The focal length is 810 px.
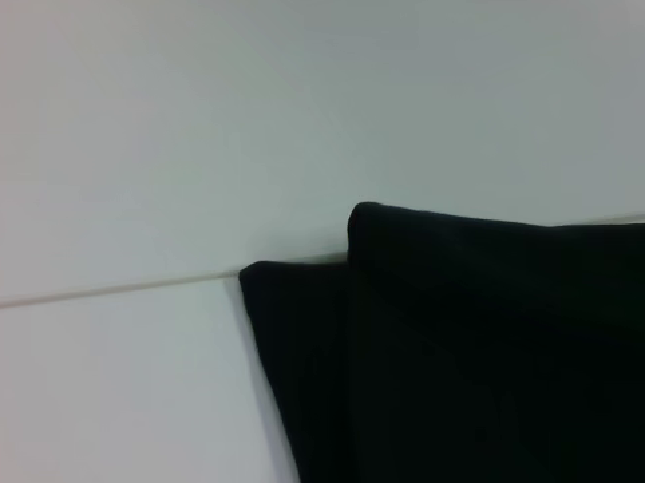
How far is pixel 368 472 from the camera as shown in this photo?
0.835 feet

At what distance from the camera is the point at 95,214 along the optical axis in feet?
1.075

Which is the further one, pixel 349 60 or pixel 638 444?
pixel 349 60

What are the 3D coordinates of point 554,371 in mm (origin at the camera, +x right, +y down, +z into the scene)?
(84, 47, 299)

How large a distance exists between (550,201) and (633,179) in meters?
0.053

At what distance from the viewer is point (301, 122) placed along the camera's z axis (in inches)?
15.71

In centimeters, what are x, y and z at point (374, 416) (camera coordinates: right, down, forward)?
(1.7, 5.8, 27.0)

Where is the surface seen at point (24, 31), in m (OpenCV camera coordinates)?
(-0.154, -0.109, 0.422)

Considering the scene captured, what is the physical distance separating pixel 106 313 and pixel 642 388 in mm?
195

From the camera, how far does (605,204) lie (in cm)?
38.7

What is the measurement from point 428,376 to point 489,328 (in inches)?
1.42

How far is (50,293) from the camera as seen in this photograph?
0.964 ft

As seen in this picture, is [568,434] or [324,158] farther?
[324,158]

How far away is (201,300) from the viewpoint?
30.4cm

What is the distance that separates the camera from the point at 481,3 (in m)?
0.529

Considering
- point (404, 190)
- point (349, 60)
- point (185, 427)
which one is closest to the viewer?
point (185, 427)

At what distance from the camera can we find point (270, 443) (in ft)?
0.861

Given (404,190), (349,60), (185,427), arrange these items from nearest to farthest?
(185,427), (404,190), (349,60)

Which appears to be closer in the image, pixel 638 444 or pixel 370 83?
pixel 638 444

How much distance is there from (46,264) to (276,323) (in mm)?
90

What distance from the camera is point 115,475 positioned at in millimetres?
245

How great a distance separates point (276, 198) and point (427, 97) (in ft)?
0.409

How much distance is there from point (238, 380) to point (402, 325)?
6.5 centimetres
